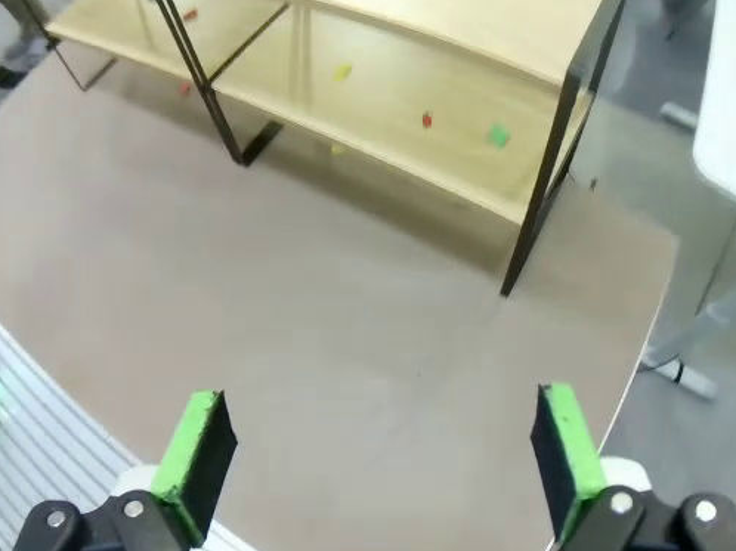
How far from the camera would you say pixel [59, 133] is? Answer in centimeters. 81.1 cm
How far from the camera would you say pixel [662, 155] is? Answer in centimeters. 169.1 cm
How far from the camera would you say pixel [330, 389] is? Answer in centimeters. 59.4 cm
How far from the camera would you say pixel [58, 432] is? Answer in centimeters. 74.0 cm
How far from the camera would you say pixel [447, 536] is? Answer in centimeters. 51.5 cm
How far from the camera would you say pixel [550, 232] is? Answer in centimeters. 64.9 cm
